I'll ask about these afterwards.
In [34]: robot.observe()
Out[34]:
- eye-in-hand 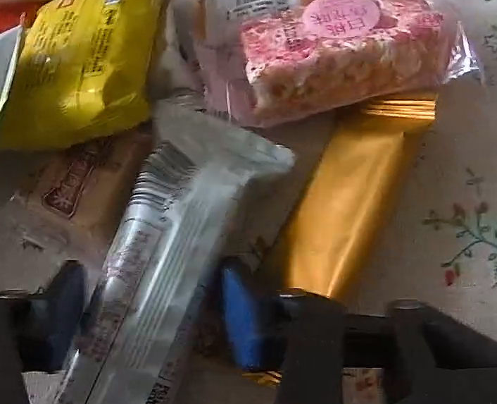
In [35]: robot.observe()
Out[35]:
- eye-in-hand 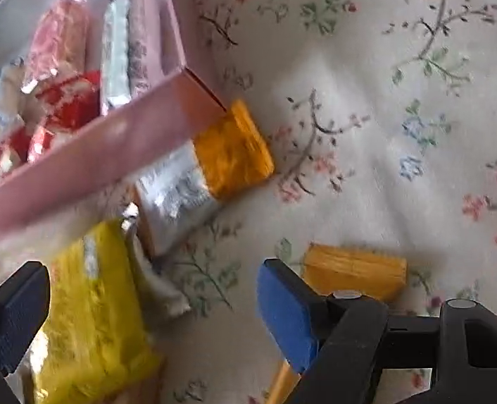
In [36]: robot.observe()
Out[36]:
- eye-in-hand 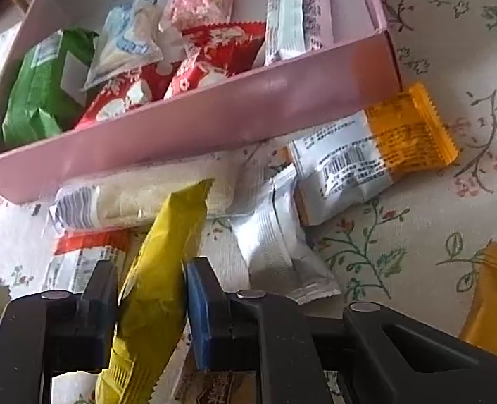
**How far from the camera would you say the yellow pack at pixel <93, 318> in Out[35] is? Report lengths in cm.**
approximately 19.8 centimeters

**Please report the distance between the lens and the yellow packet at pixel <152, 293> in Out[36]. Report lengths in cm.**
approximately 12.3 centimeters

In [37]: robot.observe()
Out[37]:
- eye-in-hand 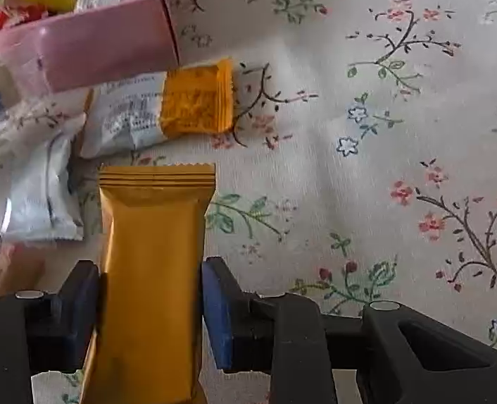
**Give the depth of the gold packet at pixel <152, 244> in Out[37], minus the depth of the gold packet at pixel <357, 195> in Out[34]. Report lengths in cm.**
-3.0 centimeters

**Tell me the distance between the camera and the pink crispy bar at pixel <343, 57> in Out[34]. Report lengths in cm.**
approximately 16.0 centimeters

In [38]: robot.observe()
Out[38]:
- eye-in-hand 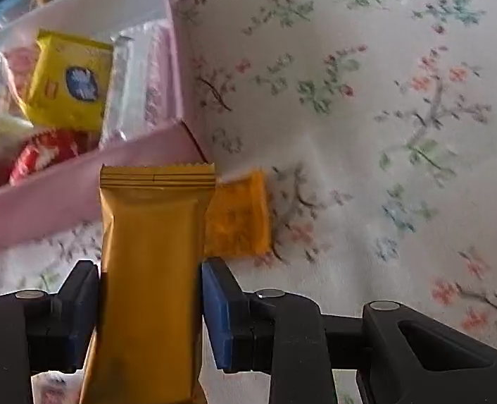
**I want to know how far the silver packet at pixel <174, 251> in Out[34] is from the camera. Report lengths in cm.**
approximately 14.3 centimeters

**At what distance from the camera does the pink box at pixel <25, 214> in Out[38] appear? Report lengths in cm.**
approximately 25.7 centimeters

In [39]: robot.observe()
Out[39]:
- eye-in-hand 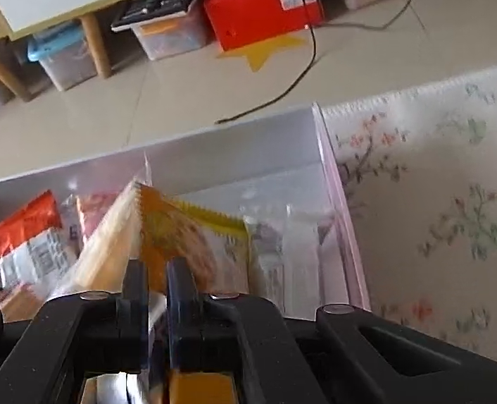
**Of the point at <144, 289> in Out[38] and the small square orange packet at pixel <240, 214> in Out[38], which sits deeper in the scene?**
the small square orange packet at pixel <240, 214> in Out[38]

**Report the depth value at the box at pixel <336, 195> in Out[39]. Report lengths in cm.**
approximately 23.9 centimeters

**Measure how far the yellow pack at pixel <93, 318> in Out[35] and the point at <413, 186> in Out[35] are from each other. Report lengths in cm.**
approximately 13.3 centimeters

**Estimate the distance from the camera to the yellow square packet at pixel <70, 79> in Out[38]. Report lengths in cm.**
approximately 29.6 centimeters

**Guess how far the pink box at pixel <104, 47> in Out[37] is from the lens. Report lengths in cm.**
approximately 23.3 centimeters

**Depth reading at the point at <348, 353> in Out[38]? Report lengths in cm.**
approximately 9.1 centimeters

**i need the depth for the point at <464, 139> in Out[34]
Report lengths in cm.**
approximately 17.7 centimeters

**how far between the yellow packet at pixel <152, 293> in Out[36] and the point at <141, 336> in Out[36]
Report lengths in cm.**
approximately 1.1 centimeters

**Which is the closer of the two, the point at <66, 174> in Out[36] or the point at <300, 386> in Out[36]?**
the point at <300, 386> in Out[36]

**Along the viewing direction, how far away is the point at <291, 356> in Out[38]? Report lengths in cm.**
approximately 7.8 centimeters

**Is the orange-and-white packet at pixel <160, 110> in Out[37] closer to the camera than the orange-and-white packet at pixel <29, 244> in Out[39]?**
yes

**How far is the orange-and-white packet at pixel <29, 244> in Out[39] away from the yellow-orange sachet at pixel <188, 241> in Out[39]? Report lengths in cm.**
approximately 10.4 centimeters

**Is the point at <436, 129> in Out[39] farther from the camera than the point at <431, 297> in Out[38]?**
yes

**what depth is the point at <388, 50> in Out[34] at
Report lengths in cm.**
approximately 16.0 centimeters

